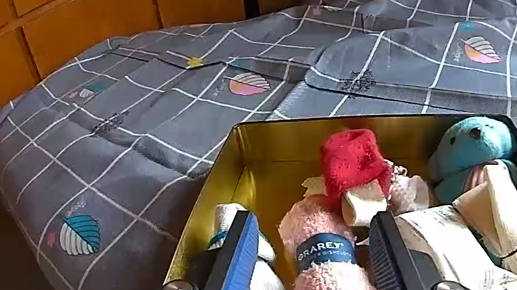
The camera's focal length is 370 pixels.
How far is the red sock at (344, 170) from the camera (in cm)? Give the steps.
True size: about 5.2 cm
Edges: (322, 179), (383, 155)
Size in pixels = sqrt((383 - 322)^2 + (179 - 155)^2) = 66 px
Distance = focal length * true size / size in pixels = 370 * 5.2 / 66 = 29.2 cm
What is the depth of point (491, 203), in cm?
24.2
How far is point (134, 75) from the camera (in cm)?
61.5
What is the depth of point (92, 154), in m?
0.43
